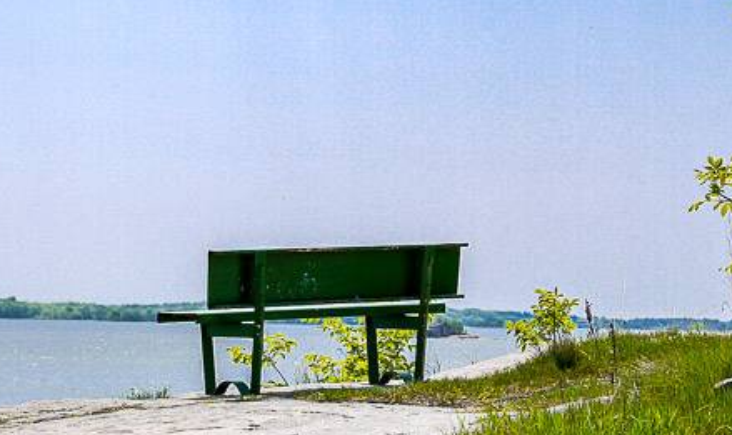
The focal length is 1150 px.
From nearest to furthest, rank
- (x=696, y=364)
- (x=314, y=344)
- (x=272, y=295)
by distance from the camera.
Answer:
(x=696, y=364) < (x=272, y=295) < (x=314, y=344)

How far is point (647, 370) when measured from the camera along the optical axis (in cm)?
1216

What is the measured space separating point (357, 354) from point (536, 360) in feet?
23.1

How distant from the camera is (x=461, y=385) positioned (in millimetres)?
12858

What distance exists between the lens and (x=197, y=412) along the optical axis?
1093cm

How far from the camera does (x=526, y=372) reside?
43.4 feet

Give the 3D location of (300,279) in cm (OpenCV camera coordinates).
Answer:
(-80, 75, 1398)

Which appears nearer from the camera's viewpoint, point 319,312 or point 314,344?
point 319,312

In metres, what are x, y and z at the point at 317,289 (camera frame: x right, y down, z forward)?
(-0.60, 0.89, 14.20)

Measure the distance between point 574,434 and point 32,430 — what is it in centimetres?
537

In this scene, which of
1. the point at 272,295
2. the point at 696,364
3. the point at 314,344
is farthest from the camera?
the point at 314,344

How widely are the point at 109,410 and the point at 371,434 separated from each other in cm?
367

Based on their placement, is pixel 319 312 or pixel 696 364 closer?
pixel 696 364

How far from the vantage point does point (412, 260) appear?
14955 mm

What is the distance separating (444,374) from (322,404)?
4.26 m

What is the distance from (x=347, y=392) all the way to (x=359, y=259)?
2283 millimetres

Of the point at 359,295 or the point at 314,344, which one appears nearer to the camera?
the point at 359,295

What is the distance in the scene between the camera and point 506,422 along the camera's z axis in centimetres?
777

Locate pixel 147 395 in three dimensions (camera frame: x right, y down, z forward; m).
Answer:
(-2.62, 2.15, 13.58)

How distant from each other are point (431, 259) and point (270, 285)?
229 centimetres

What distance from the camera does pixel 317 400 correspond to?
11.9 metres

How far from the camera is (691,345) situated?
13263 mm

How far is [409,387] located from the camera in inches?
501
